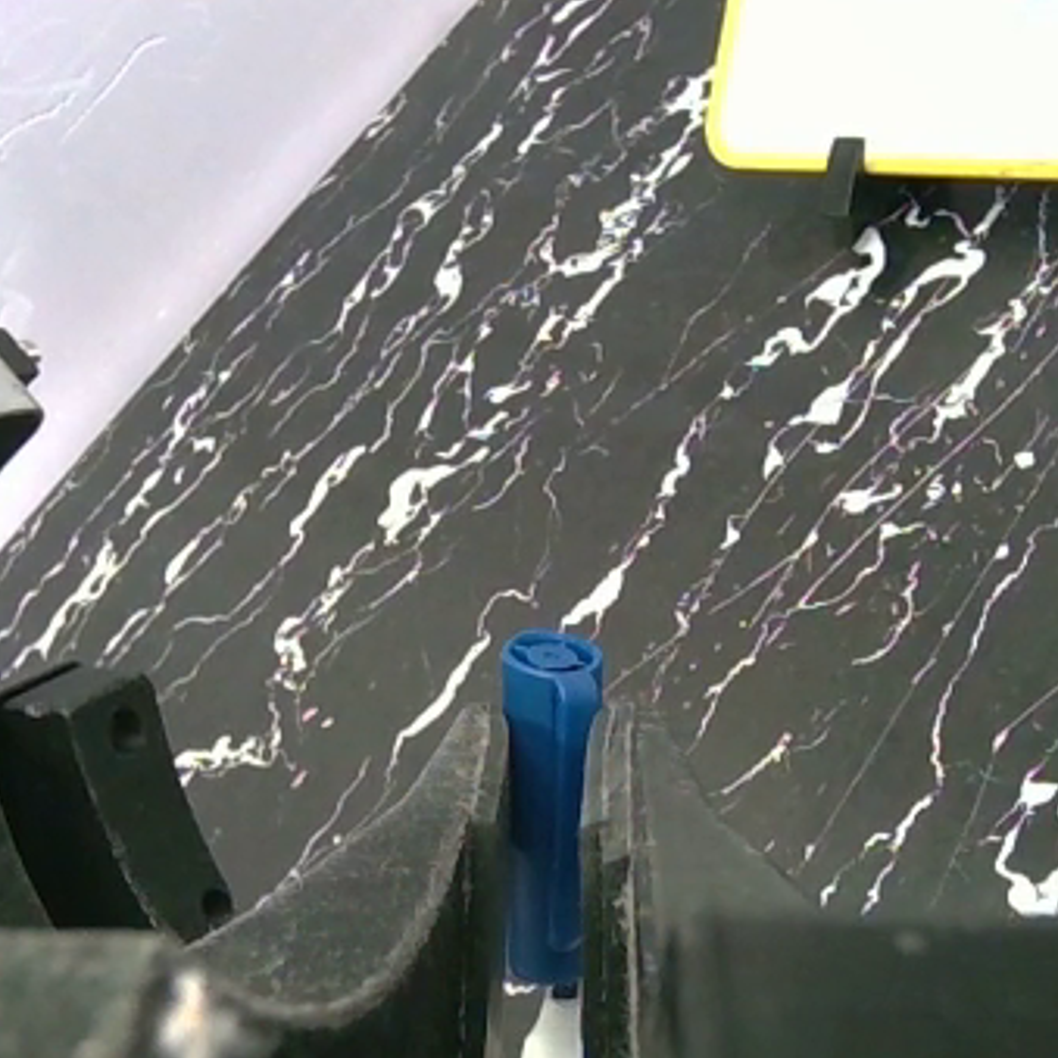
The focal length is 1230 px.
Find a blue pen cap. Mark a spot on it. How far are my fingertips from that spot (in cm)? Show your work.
Where the fingertips would meet: pixel (562, 727), depth ≈ 14.9 cm
Blue pen cap: pixel (553, 672), depth ≈ 14.1 cm
Ahead = object depth - fingertip depth = 14.1 - 14.9 = -0.8 cm
Right of the fingertips ≈ -0.1 cm
Down from the fingertips ≈ -0.7 cm
Total distance = √(ahead² + right² + down²) = √((-0.8)² + (-0.1)² + (-0.7)²) = 1.1 cm
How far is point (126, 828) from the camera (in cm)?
18.3
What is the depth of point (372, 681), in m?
0.476
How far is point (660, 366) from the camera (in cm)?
50.4
